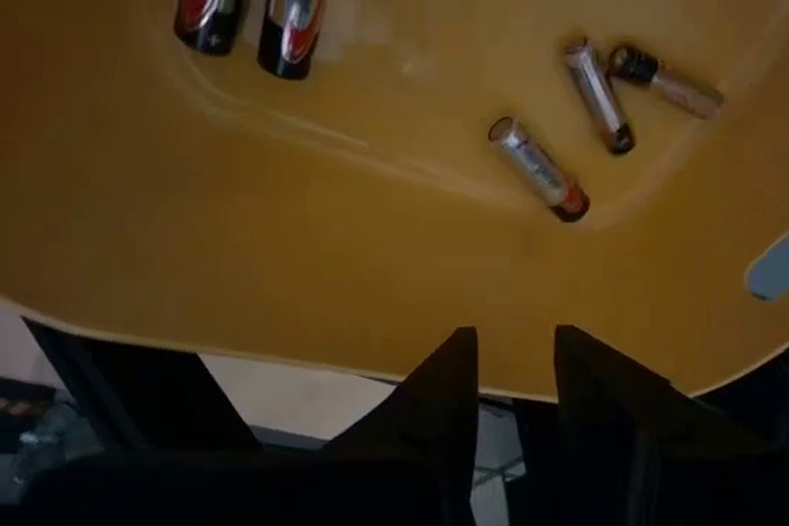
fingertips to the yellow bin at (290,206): 8.5 cm
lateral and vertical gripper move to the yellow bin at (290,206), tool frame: left by 6.6 cm, up by 2.3 cm
